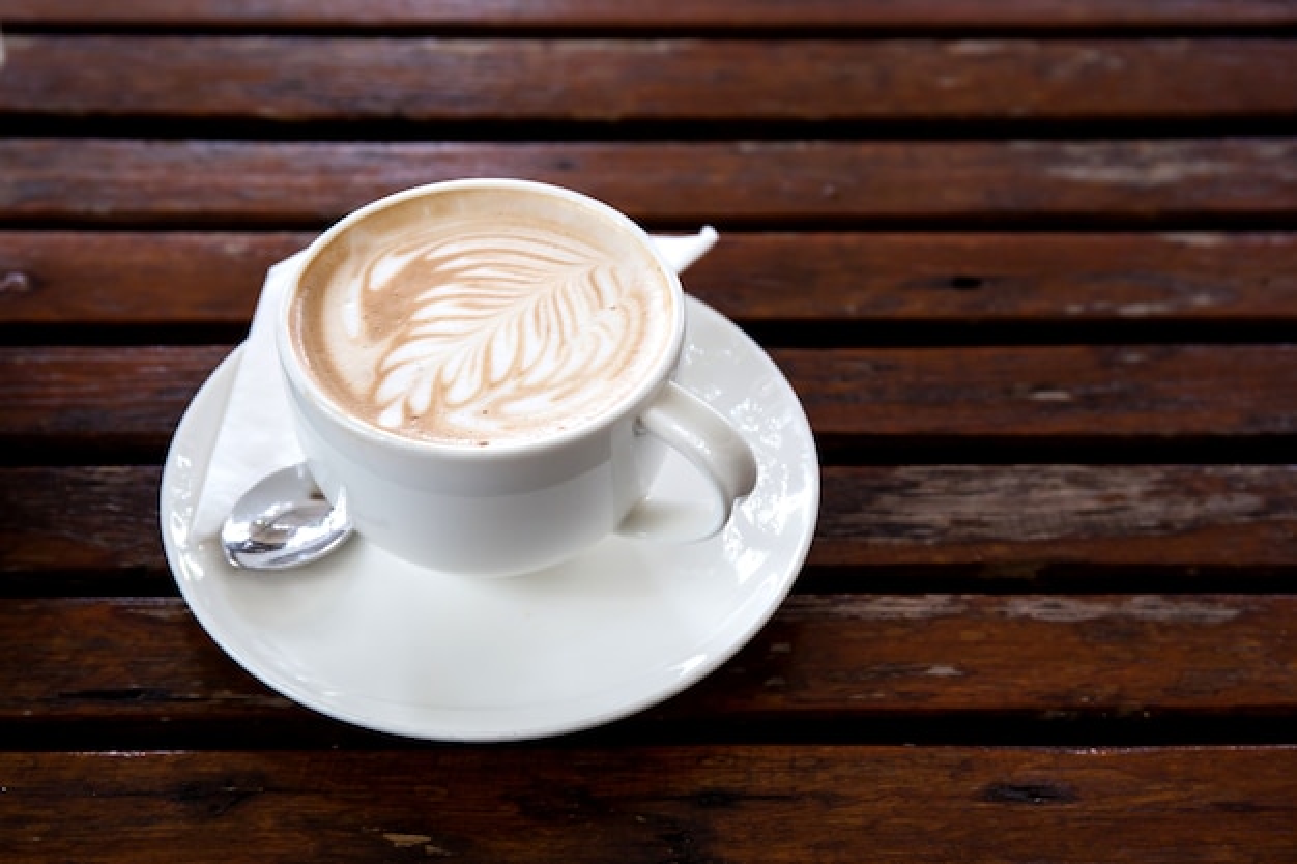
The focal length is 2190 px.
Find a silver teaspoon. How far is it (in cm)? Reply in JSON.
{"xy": [284, 523], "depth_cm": 53.9}
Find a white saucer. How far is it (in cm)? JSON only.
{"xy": [523, 622], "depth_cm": 52.4}
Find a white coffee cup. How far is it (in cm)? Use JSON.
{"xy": [525, 448], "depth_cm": 49.3}
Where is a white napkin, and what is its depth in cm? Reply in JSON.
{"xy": [268, 396], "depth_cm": 56.3}
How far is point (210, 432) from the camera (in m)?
0.562
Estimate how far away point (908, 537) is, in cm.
56.4
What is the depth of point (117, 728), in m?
0.519
